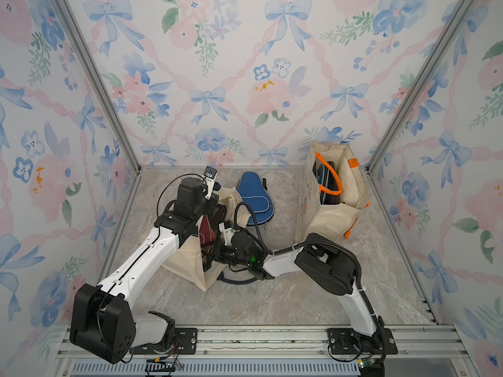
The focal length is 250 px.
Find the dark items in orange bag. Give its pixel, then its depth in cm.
(325, 178), 93.2 cm
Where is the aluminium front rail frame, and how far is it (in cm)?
(210, 344), 76.5 cm
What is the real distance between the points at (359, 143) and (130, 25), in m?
1.025
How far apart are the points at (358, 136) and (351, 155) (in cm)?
24.7
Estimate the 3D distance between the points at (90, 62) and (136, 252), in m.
0.734
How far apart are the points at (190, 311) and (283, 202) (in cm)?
58.1
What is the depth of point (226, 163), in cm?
125.2
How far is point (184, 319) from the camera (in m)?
0.801
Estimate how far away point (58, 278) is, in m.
0.734
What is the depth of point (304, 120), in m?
1.067
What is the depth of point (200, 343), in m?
0.764
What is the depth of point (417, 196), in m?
0.954
